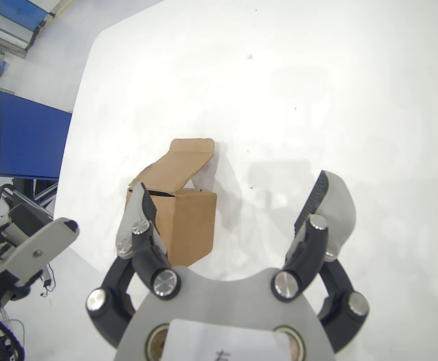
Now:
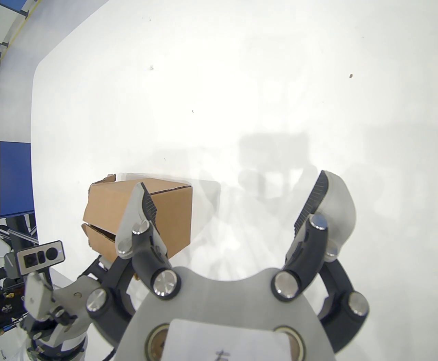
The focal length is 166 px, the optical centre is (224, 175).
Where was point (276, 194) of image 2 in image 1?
[392, 214]
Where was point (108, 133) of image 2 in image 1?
[179, 113]
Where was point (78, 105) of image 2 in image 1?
[147, 78]
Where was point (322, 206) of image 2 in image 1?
on the gripper
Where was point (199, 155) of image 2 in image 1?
[297, 154]
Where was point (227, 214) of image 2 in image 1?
hidden
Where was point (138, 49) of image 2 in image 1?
[237, 35]
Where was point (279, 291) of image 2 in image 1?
on the gripper
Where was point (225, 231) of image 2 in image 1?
hidden
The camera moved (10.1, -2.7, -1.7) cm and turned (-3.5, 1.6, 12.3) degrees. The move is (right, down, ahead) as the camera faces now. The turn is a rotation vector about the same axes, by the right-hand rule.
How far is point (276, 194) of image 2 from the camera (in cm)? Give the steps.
Match in image 1: (392, 214)
Lens distortion: too large to triangulate
Estimated depth: about 17.3 cm
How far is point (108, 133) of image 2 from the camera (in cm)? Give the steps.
Match in image 1: (179, 113)
Lens distortion: too large to triangulate
Estimated depth: about 28.0 cm
